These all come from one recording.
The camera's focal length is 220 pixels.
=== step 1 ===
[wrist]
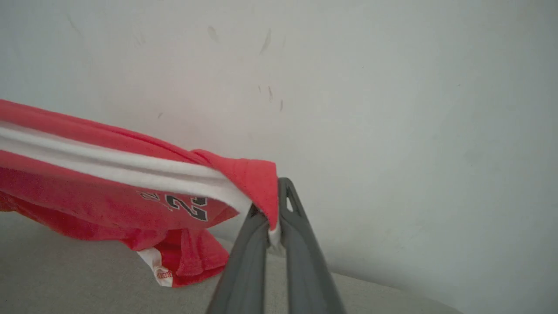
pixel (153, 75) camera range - 291 mm.
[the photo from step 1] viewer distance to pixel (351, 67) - 237 mm.
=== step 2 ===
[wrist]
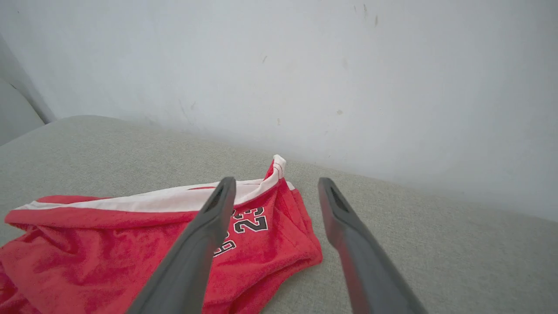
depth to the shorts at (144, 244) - 202 mm.
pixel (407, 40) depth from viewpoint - 302 mm.
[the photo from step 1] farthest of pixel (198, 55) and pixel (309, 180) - Pixel (309, 180).
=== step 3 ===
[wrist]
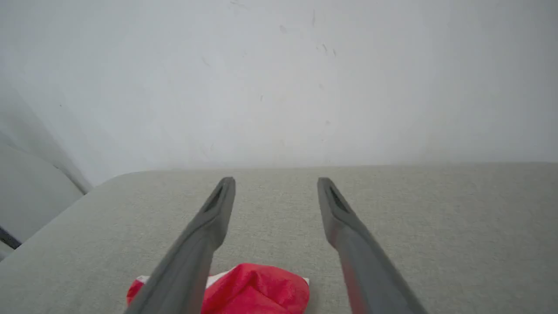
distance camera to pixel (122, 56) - 541 mm.
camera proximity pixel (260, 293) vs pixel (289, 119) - Pixel (260, 293).
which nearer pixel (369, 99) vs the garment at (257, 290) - The garment at (257, 290).
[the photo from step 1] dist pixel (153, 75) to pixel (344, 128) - 270 mm.
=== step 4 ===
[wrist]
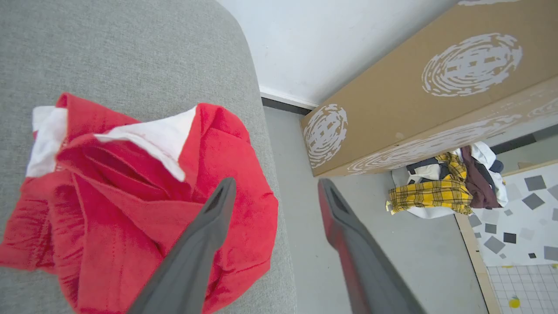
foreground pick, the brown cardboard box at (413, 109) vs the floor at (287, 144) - The brown cardboard box.
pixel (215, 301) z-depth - 152 mm.
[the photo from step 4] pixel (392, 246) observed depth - 835 mm.
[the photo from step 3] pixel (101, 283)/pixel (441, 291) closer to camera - Pixel (441, 291).
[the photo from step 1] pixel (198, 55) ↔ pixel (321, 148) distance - 198 mm.
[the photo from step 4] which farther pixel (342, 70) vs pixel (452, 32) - Pixel (342, 70).
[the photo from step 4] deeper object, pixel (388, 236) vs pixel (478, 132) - Pixel (388, 236).
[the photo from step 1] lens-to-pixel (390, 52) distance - 220 mm.
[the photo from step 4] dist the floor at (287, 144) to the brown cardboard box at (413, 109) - 371 mm.
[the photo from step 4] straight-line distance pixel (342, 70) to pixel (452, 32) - 289 mm.
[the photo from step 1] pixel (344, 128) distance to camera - 278 mm.
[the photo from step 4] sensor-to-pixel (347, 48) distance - 594 mm.
